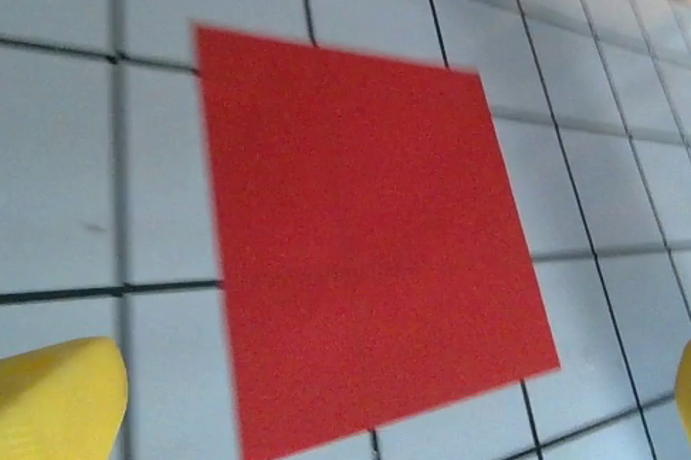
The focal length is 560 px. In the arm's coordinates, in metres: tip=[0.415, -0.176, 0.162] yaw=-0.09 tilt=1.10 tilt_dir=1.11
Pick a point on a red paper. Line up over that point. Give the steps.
Red paper: pixel (382, 293)
Going straight down, the gripper lands at: (154, 425)
Gap right in the image ~ 0.095 m
Gap up in the image ~ 0.065 m
Image right, in the arm's axes = (cos(yaw), sin(yaw)) = (cos(-0.09), sin(-0.09)) = (0.996, -0.090)
Image up, in the arm's axes = (-sin(yaw), cos(yaw)) = (0.090, 0.996)
Move = gap right * image right + gap up * image up = 0.095 * (0.996, -0.090) + 0.065 * (0.090, 0.996) = (0.100, 0.056) m
Goal = tip + move = (0.415, -0.176) + (0.100, 0.056) = (0.515, -0.120) m
Length of the move = sqrt(0.100**2 + 0.056**2) = 0.115 m
Lined up before the move (within 0.02 m)? 0.115 >= 0.02, so no
